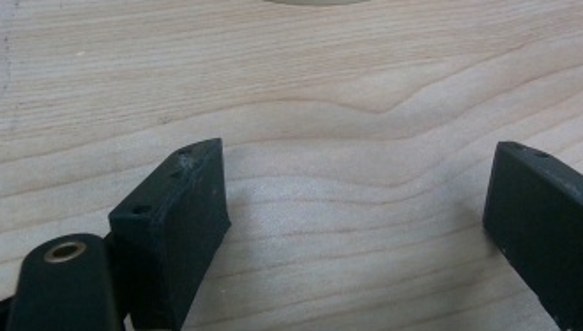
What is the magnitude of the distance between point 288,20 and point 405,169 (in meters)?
0.069

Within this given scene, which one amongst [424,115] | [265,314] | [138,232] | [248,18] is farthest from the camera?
[248,18]

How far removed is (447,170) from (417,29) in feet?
0.182

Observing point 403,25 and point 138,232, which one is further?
point 403,25

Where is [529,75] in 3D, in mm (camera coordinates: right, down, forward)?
(79, -30, 120)

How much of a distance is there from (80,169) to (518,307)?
0.405ft

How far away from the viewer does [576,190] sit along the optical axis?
0.209 feet

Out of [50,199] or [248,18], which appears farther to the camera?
[248,18]

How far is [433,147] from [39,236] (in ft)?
0.365

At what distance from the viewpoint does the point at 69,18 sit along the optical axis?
0.142m

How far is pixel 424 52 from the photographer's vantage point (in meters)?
0.127

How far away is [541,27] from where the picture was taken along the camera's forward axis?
5.07 inches

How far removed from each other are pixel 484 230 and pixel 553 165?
32mm

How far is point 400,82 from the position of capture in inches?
4.79

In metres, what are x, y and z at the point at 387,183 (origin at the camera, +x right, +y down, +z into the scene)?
(0.027, 0.005, 0.107)

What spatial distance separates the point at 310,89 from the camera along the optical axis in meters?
0.123

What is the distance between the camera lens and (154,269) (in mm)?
66

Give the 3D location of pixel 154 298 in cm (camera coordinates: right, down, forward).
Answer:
(-2.3, 2.2, 6.7)

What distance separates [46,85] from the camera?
0.129 meters

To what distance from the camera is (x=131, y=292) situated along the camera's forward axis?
0.068 m

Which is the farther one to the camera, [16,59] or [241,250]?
[16,59]

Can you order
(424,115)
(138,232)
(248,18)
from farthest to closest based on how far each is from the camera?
1. (248,18)
2. (424,115)
3. (138,232)

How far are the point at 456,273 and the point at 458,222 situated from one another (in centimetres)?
1.4
